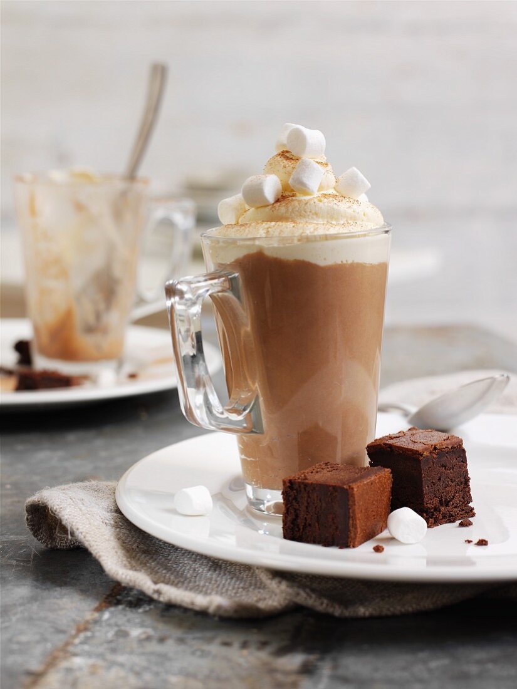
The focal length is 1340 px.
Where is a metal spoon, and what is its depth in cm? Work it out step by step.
Location: (453, 404)
Opposite edges: (380, 411), (507, 384)
Size in the image = √((507 - 380)² + (411 - 384)²) = 130 px
Real size ≈ 6.8 cm
Depth = focal length × real size / size in the image = 1340 × 6.8 / 130 = 70.1 cm
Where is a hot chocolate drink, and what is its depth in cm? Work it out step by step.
Location: (291, 317)
Opposite edges: (266, 508), (304, 130)
Size in the image = √((304 - 266)² + (508 - 130)²) = 380 px
Real size ≈ 16.6 cm
Depth = focal length × real size / size in the image = 1340 × 16.6 / 380 = 58.5 cm
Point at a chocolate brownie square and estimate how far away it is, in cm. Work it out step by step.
Location: (427, 473)
Opposite edges: (385, 435), (474, 515)
Size in the image = √((474 - 385)² + (515 - 435)²) = 120 px
Real size ≈ 5.1 cm
Depth = focal length × real size / size in the image = 1340 × 5.1 / 120 = 56.9 cm
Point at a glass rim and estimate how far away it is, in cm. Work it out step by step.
Location: (298, 237)
Opposite edges: (202, 238), (391, 230)
Size in the image = √((391 - 202)² + (238 - 230)²) = 189 px
Real size ≈ 8.1 cm
Depth = focal length × real size / size in the image = 1340 × 8.1 / 189 = 57.4 cm
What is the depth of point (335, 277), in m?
0.57
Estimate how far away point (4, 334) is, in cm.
102.0
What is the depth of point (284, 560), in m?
0.49
